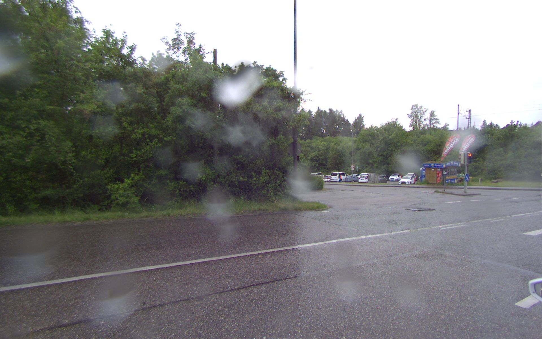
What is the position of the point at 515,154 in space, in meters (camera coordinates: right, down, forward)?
(43.19, -2.87, 49.55)

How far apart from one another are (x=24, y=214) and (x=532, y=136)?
69.9m

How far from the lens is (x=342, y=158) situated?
72.4 m

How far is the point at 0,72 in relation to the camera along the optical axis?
8.01 meters

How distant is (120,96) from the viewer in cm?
1061

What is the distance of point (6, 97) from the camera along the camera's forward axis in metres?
8.48

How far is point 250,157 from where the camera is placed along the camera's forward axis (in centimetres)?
1308

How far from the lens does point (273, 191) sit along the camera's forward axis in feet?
39.4

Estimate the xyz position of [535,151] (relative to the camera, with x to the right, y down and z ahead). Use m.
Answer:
(46.75, -3.44, 49.51)

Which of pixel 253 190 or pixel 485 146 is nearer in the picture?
pixel 253 190

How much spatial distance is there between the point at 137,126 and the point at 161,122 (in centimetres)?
82

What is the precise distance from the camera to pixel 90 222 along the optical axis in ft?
24.1

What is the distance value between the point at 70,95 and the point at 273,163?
7379 mm

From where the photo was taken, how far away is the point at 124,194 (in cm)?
881

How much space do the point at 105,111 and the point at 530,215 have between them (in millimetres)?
14831

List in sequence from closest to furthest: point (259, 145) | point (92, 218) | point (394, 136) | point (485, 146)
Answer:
point (92, 218) → point (259, 145) → point (485, 146) → point (394, 136)

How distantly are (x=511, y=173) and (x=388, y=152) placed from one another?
847 inches

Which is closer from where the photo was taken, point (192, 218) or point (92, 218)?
point (92, 218)

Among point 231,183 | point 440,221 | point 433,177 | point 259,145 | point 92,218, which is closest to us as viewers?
point 92,218

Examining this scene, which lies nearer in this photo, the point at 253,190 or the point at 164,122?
the point at 164,122

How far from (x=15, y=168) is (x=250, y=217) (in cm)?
716

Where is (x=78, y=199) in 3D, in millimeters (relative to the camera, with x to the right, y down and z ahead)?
(-6354, 882, 9051)

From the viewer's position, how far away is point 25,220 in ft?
22.4
